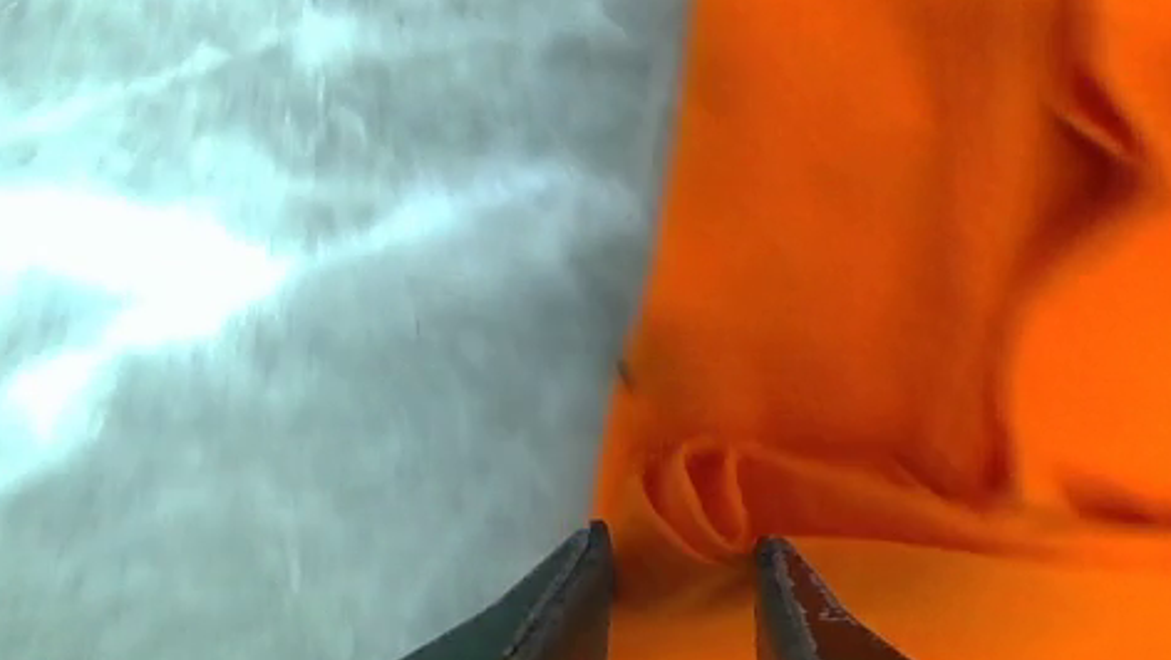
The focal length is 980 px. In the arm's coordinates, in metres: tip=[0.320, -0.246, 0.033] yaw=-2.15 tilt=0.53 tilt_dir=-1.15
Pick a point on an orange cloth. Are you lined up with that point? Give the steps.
Orange cloth: pixel (1082, 303)
Going straight down, the gripper lands at: (655, 505)
Offset right in the picture ≈ 0.079 m
Offset up in the picture ≈ 0.029 m
Picture right, in the arm's axes = (cos(yaw), sin(yaw)) = (cos(-2.15), sin(-2.15)) = (-0.547, -0.837)
Picture up, in the arm's axes = (-sin(yaw), cos(yaw)) = (0.837, -0.547)
Move = offset right × picture right + offset up × picture up = 0.079 × (-0.547, -0.837) + 0.029 × (0.837, -0.547) = (-0.019, -0.082) m
New position = tip + move = (0.320, -0.246) + (-0.019, -0.082) = (0.301, -0.328) m
Length of the move = √((-0.019)² + (-0.082)²) = 0.084 m
Lined up (within 0.02 m)? 0.084 ≥ 0.02, so no
